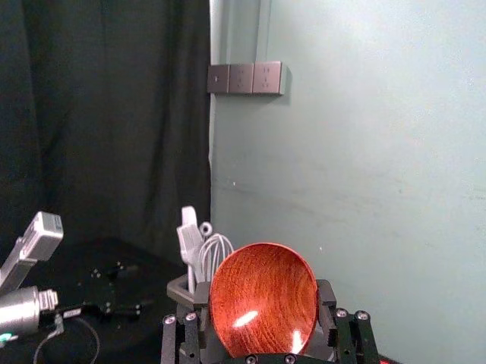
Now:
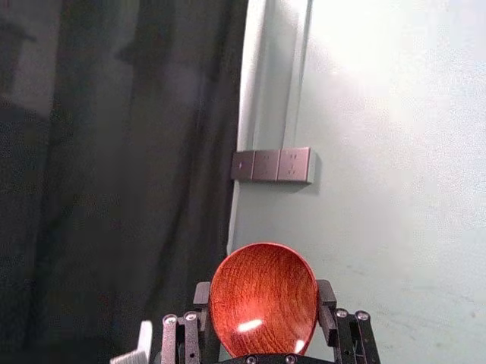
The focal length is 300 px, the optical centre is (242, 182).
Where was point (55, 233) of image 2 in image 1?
[54, 151]
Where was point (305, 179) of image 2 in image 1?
[278, 91]
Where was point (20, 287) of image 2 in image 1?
[35, 200]
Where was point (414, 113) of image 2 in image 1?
[374, 29]
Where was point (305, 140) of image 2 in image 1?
[277, 53]
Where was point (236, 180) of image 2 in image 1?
[212, 93]
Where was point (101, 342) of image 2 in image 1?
[111, 239]
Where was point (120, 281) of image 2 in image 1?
[118, 190]
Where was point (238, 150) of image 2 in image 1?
[213, 62]
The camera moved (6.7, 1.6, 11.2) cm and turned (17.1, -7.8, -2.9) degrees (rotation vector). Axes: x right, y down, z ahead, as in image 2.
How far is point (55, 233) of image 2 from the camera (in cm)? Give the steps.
In image 1: (54, 151)
Lens distortion: small
Without the rotation = (54, 151) rotated by (-17.1, 7.8, 2.9) degrees = (105, 232)
Disparity in x = 105 − 55 = 50 px
Pixels from centre = 105 − 242 = -137 px
Depth = (focal length × move right − pixels from centre × move ahead) ÷ disparity = (300 × 6.7 − (-137) × 11.2) ÷ 50 = (2010 − (-1534.4)) ÷ 50 = 3544.4 ÷ 50 = 70.9 cm
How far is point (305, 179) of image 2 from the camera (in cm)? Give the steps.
In image 1: (278, 91)
Lens distortion: small
Without the rotation = (278, 91) rotated by (-17.1, 7.8, 2.9) degrees = (320, 185)
Disparity in x = 320 − 305 = 15 px
Pixels from centre = 320 − 242 = 78 px
Depth = (focal length × move right − pixels from centre × move ahead) ÷ disparity = (300 × 6.7 − 78 × 11.2) ÷ 15 = (2010 − 873.6) ÷ 15 = 1136.4 ÷ 15 = 75.8 cm
